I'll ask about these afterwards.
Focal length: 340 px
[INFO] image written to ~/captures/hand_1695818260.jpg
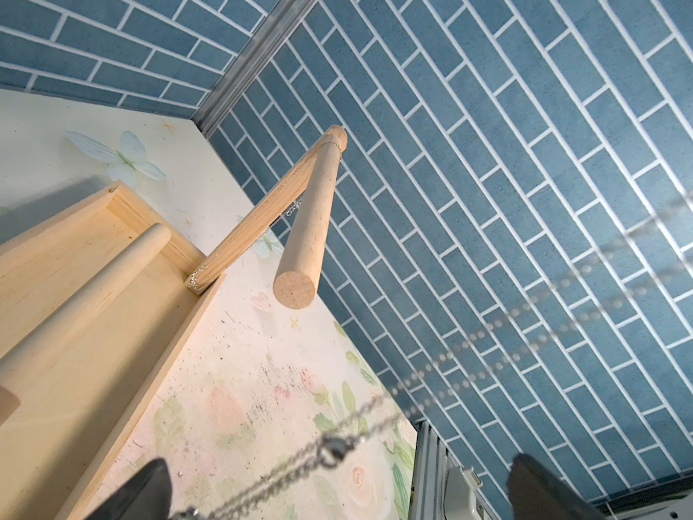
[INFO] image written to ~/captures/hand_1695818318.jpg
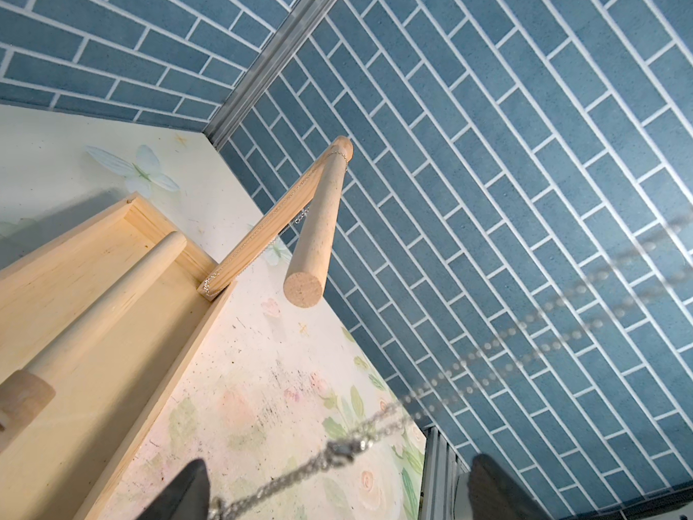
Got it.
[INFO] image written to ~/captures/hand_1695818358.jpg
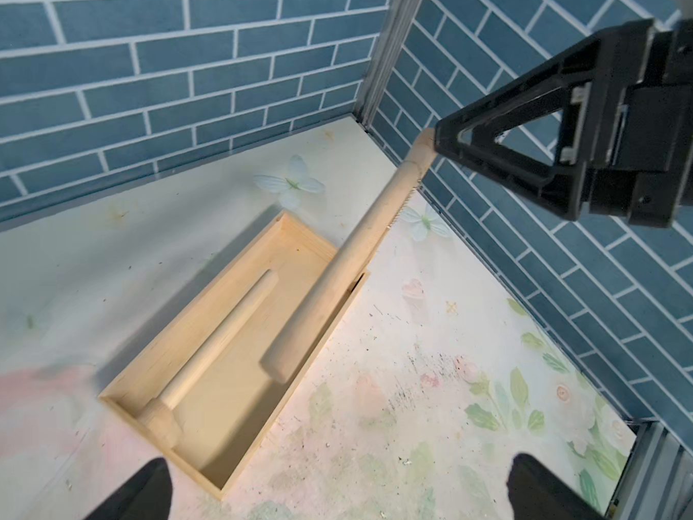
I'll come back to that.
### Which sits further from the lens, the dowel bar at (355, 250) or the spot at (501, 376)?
The spot at (501, 376) is the farther one.

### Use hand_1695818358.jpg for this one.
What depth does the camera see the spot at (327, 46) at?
The spot at (327, 46) sits about 21.5 in away.

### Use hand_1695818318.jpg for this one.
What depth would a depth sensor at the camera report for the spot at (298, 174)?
27.4 in or so.

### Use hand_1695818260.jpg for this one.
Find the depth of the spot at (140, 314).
13.7 in or so.

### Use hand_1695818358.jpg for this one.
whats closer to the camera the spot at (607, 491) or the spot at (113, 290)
The spot at (113, 290), by the look of it.

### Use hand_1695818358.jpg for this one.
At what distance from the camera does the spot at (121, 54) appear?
Looks like 14.6 in.

